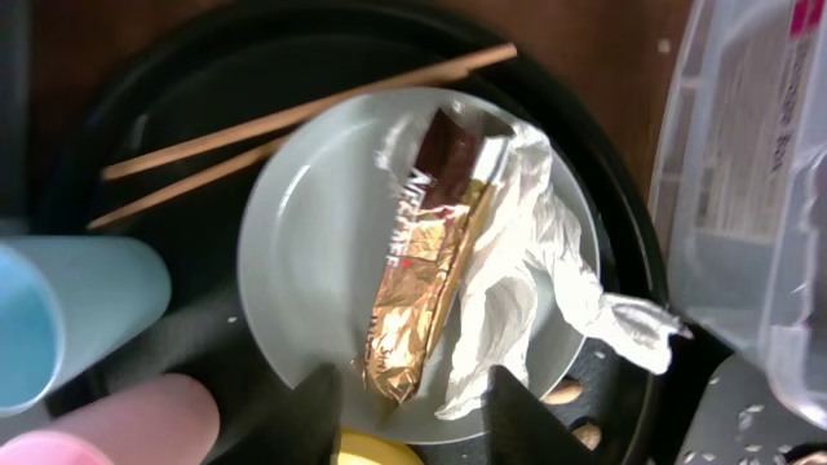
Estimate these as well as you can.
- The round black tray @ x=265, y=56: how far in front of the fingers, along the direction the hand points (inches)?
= 7
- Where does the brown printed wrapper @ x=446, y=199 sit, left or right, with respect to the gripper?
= right
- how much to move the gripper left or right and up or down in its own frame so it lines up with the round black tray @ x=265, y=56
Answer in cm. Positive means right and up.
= [-8, 6]
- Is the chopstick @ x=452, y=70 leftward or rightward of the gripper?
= right
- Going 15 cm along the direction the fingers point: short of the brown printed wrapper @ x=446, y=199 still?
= no
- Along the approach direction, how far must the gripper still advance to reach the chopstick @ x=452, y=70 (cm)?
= 15
